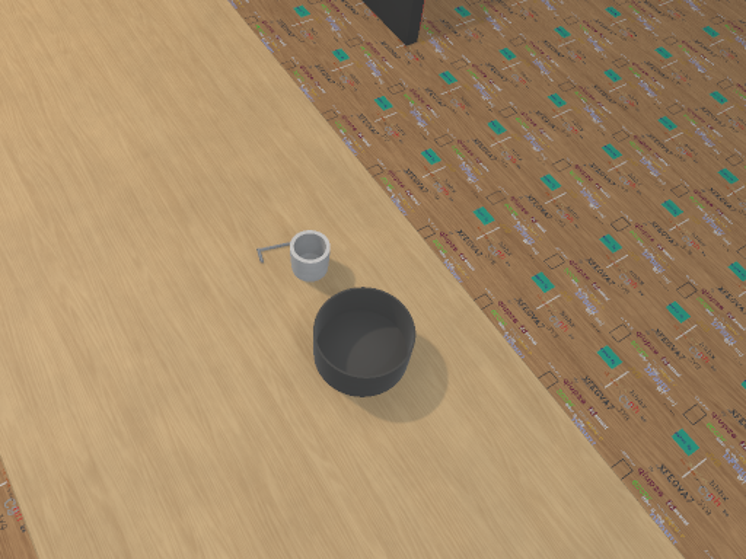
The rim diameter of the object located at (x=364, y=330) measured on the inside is 4.3 inches.
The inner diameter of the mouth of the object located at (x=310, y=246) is 1.5 inches.
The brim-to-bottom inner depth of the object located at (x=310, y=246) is 1.6 inches.
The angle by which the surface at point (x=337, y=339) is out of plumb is 90°.
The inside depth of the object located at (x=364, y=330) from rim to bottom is 1.9 inches.
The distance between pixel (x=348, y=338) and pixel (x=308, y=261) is 4.1 inches.
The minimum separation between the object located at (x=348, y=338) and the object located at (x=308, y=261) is 2.1 inches.
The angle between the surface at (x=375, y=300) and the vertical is 1°.
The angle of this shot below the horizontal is 57°.
